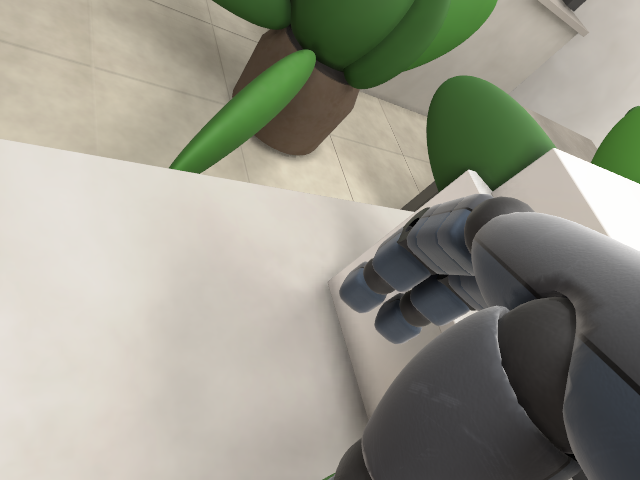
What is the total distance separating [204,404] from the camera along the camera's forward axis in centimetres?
49.3

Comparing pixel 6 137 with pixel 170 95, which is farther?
pixel 170 95

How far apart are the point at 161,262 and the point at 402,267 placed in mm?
452

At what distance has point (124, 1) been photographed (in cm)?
212.7

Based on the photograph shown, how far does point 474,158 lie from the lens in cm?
51.4

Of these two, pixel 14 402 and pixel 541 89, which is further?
pixel 541 89

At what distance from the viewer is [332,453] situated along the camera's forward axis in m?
0.549

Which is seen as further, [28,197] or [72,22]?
[72,22]

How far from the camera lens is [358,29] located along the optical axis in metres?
1.697

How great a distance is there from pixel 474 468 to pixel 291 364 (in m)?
0.533

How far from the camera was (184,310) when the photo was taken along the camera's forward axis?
1.761 feet

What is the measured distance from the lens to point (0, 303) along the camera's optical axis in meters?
0.433

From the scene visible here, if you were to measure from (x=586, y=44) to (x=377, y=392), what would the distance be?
13.239 ft

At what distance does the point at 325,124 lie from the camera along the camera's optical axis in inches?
81.60

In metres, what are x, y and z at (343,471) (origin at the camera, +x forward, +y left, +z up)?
(0.087, -0.004, -0.044)

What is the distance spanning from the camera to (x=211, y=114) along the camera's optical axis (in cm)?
206.0

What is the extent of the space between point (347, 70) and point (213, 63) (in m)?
0.750

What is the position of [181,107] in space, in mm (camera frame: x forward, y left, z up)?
(1972, 597, 571)

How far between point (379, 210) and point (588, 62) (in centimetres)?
362.3

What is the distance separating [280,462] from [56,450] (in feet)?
0.735

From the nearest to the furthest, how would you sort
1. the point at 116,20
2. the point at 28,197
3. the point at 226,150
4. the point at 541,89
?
the point at 28,197, the point at 226,150, the point at 116,20, the point at 541,89

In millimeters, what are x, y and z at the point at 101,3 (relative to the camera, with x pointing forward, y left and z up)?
(2029, 968, 1048)

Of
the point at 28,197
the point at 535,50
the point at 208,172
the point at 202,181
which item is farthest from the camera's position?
the point at 535,50
